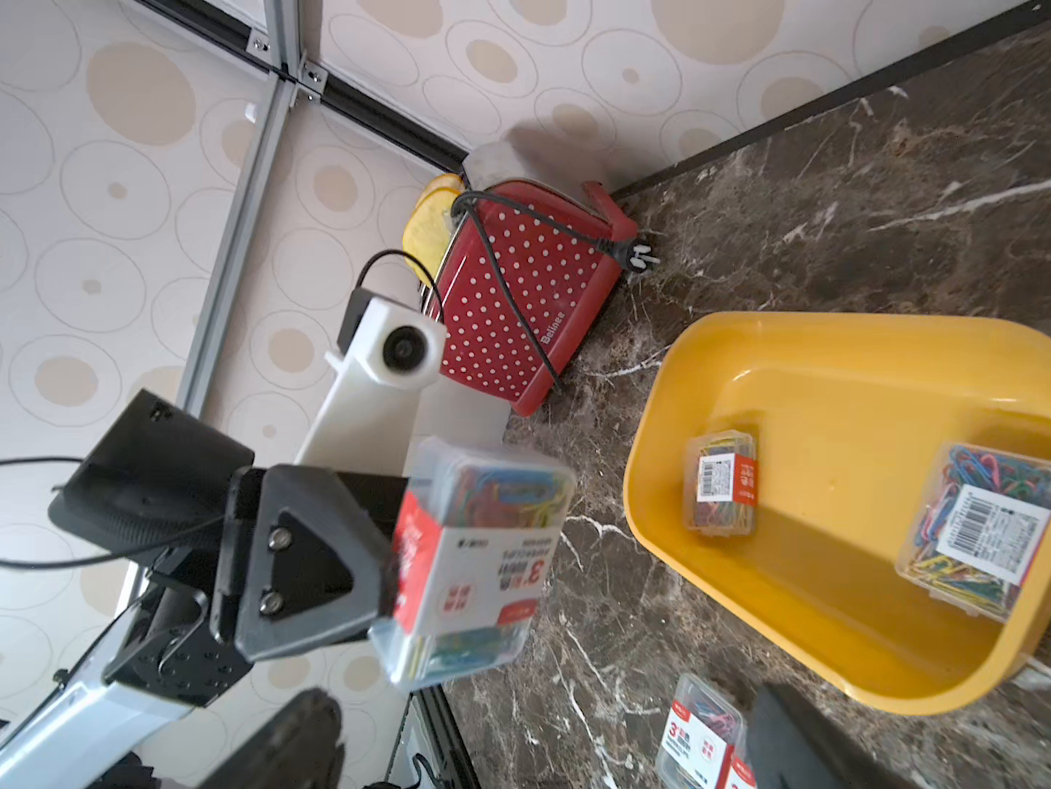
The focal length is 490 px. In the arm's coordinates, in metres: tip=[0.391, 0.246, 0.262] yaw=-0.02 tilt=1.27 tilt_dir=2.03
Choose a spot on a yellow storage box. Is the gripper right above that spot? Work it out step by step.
Yellow storage box: at (830, 355)
Going straight down, the gripper lands at: (1026, 740)
Error right in the picture ≈ -0.010 m
Error up in the picture ≈ 0.195 m
Picture right, in the arm's axes = (cos(yaw), sin(yaw)) = (cos(-0.02), sin(-0.02)) = (1.000, -0.020)
Picture up, in the arm's axes = (-sin(yaw), cos(yaw)) = (0.020, 1.000)
Move = error right × picture right + error up × picture up = -0.010 × (1.000, -0.020) + 0.195 × (0.020, 1.000) = (-0.006, 0.195) m
Target = tip + move = (0.391, 0.246) + (-0.006, 0.195) = (0.385, 0.441) m
Distance to move = √((-0.006)² + 0.195²) = 0.195 m
Lined up (within 0.02 m)? 0.195 ≥ 0.02, so no
